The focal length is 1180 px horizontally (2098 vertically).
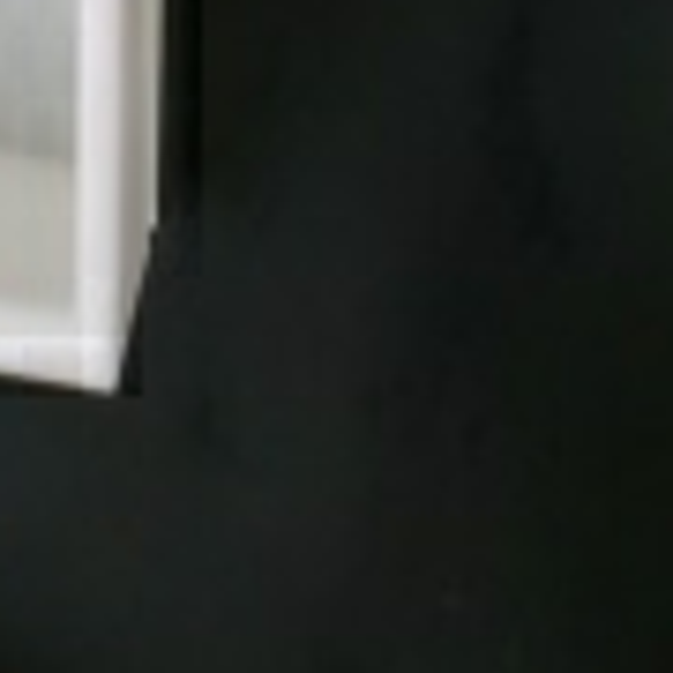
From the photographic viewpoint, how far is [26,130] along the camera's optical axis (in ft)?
0.580

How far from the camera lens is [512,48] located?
178 millimetres

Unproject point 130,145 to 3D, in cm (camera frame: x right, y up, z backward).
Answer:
(-2.5, 1.3, -14.9)

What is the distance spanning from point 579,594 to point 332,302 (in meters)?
0.050

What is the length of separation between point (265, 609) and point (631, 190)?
6.9 centimetres

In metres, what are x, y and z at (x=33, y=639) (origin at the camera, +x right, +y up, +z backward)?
(-0.049, -0.028, -0.192)

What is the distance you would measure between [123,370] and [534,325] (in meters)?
0.064

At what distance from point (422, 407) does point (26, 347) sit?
69 millimetres

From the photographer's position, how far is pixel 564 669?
0.196 metres

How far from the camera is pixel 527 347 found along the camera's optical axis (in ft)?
0.611

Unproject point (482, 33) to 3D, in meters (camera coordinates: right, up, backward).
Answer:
(0.022, 0.025, -0.178)

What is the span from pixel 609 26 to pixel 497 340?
1.25 inches

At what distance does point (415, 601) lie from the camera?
0.193m

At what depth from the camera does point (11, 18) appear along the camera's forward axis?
17.4 cm

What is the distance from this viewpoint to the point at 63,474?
0.187m

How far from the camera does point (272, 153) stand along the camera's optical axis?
0.590 feet

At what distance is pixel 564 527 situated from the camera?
192 millimetres
